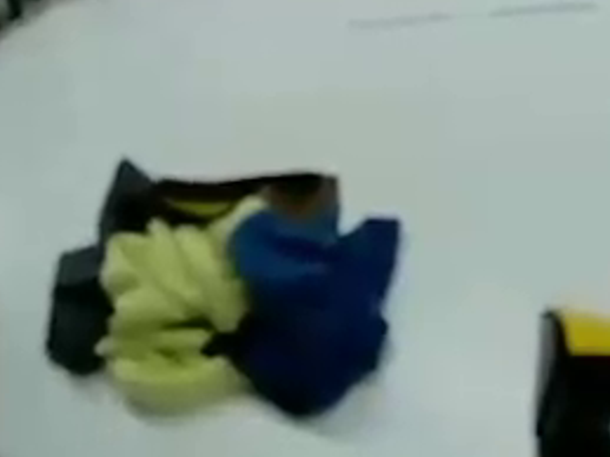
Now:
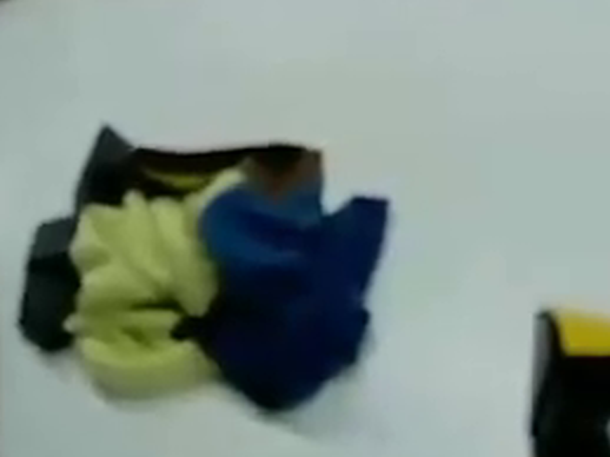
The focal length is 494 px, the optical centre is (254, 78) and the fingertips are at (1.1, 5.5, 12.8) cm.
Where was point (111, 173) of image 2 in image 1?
[134, 203]
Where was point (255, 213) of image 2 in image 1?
[280, 235]
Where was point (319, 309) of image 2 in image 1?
[340, 321]
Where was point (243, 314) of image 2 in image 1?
[270, 329]
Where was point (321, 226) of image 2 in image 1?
[339, 246]
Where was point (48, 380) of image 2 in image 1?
[78, 401]
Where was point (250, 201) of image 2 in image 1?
[275, 224]
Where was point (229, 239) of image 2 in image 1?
[257, 260]
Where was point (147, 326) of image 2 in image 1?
[178, 344]
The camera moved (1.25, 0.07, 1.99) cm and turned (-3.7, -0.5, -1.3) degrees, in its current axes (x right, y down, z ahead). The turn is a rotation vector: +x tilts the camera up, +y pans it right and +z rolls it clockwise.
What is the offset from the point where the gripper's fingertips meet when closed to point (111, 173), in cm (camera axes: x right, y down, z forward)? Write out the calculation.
In image 1: (134, 203)
Lens distortion: small
Corrected for the turn = (134, 203) rotated by (3.7, 0.5, 1.3) degrees = (138, 167)
Shift in x = 138 - 111 = 27 px
Pixels from centre = 138 - 254 = -116 px
Depth = (focal length * move right - pixels from centre * move ahead) / shift = (494 * 1.25 - (-116) * 1.99) / 27 = (617.5 - (-230.84)) / 27 = 848.34 / 27 = 31.4 cm
Right of the camera ≈ -9.5 cm
Down from the camera ≈ 6.3 cm
Offset = (right, down, depth) - fingertips = (-9.5, 6.3, 31.4) - (1.1, 5.5, 12.8) = (-10.6, 0.8, 18.6) cm
Would closing now pinch that exact spot? no
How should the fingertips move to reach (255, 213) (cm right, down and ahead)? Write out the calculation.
In image 1: (280, 235)
Lens distortion: small
Corrected for the turn = (280, 235) rotated by (3.7, 0.5, 1.3) degrees = (281, 201)
Shift in x = 281 - 255 = 26 px
Pixels from centre = 281 - 254 = 27 px
Depth = (focal length * move right - pixels from centre * move ahead) / shift = (494 * 1.25 - 27 * 1.99) / 26 = (617.5 - 53.73) / 26 = 563.77 / 26 = 21.7 cm
Right of the camera ≈ 0.0 cm
Down from the camera ≈ 6.1 cm
Offset = (right, down, depth) - fingertips = (0.0, 6.1, 21.7) - (1.1, 5.5, 12.8) = (-1.1, 0.6, 8.9) cm
Would closing now pinch that exact spot? no
